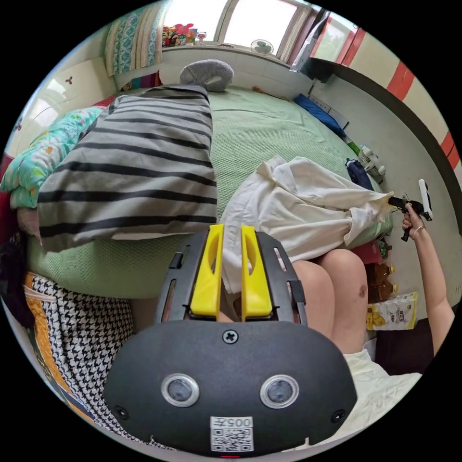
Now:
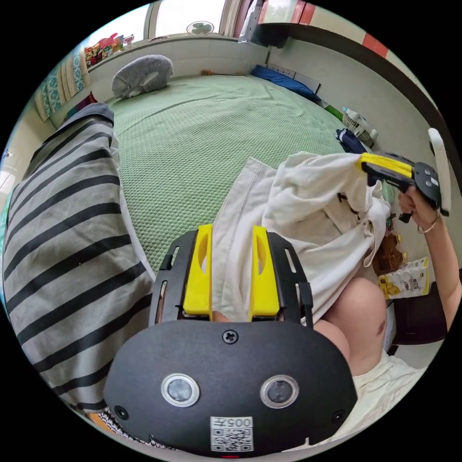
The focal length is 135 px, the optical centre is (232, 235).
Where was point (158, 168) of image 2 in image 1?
[220, 142]
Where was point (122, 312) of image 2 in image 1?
[200, 176]
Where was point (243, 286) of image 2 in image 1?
[259, 211]
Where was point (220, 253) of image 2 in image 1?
[249, 191]
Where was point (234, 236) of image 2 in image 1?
[259, 186]
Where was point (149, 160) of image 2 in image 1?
[215, 136]
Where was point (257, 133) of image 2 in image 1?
[284, 143]
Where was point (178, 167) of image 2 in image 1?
[233, 146]
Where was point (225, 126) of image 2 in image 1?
[265, 134]
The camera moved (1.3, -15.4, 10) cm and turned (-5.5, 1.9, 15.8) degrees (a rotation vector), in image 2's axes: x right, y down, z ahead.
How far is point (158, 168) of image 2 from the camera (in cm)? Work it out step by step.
Same point in image 1: (220, 142)
Lens distortion: too large to triangulate
Depth by eye: about 20.4 cm
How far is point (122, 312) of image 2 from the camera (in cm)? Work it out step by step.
Same point in image 1: (200, 176)
Lens distortion: too large to triangulate
Depth by eye: about 8.1 cm
